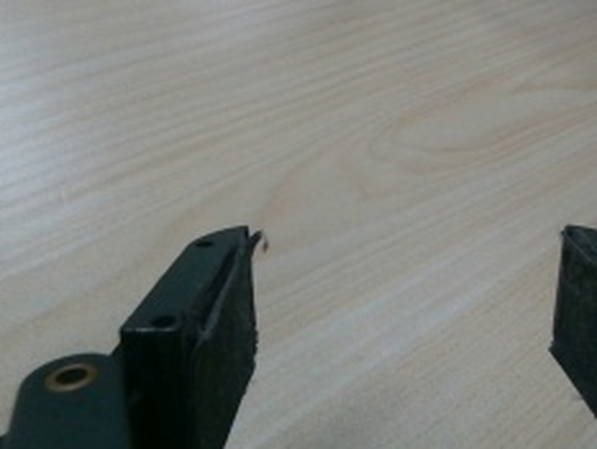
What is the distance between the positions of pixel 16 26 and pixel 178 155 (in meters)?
0.114

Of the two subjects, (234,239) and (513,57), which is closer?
(234,239)

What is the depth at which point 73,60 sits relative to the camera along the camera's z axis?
24.1 centimetres

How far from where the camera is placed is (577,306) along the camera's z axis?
0.087m

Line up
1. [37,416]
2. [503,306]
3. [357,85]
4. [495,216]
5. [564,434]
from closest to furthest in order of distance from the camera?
[37,416]
[564,434]
[503,306]
[495,216]
[357,85]

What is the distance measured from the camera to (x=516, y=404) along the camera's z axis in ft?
0.458

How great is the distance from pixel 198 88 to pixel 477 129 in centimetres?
11.4

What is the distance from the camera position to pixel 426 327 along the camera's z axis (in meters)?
0.156

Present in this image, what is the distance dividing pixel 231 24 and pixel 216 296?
21.2cm

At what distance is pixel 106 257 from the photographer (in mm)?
170

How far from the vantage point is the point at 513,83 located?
0.242 m

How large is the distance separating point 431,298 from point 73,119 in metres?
0.146

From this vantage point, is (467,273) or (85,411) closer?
(85,411)

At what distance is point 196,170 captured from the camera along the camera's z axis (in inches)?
7.76

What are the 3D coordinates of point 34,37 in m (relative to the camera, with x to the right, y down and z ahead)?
(-0.112, -0.080, 0.251)

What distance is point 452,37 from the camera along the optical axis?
267 mm

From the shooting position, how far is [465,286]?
0.543ft

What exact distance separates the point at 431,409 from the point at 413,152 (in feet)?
0.331

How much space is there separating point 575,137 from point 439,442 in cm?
14.5

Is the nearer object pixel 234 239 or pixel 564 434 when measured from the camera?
pixel 234 239

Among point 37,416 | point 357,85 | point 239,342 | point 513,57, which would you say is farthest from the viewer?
point 513,57

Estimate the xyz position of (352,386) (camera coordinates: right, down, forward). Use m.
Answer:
(0.014, 0.042, 0.144)

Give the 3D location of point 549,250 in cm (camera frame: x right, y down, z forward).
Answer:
(8.3, 0.9, 17.5)
